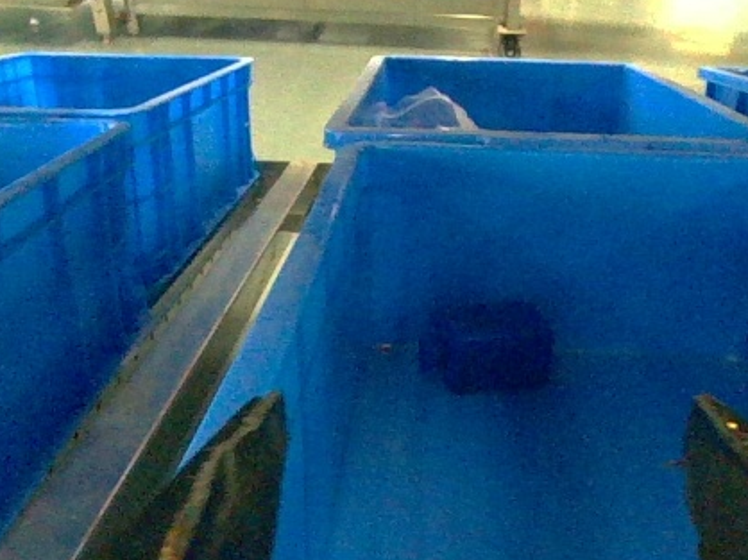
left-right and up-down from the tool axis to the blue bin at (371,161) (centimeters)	left: 4.0, down: 11.9
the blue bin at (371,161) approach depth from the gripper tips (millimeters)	389
